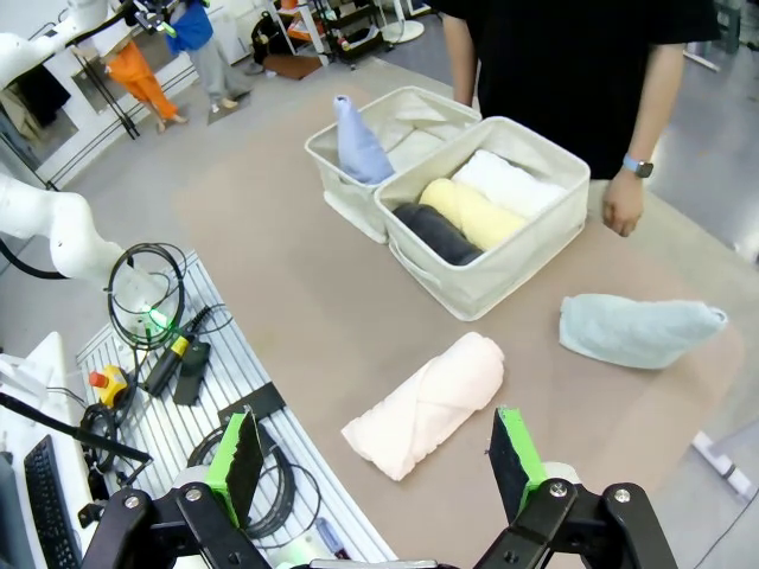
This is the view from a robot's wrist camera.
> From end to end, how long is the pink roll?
Around 8.7 inches, longest side.
